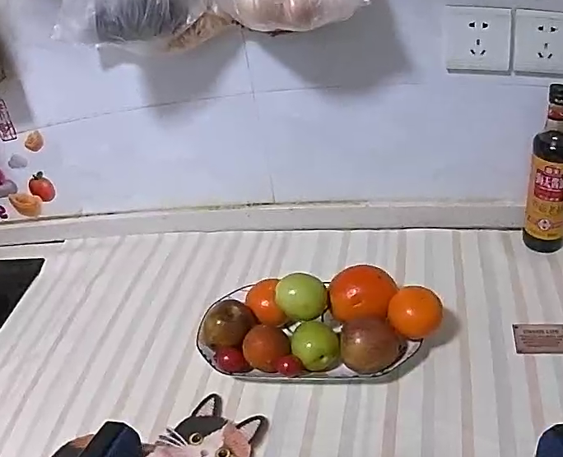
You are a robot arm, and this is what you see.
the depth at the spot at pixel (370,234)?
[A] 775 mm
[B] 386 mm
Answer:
A
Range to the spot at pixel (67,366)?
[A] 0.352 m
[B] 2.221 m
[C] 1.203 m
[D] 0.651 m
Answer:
D
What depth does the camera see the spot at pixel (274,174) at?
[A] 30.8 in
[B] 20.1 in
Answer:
A
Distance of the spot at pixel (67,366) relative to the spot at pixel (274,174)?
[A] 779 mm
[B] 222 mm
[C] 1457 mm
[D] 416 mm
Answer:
D
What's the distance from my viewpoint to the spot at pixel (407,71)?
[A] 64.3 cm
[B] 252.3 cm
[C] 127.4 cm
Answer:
A
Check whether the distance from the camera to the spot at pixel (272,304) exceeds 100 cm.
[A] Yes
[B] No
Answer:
B
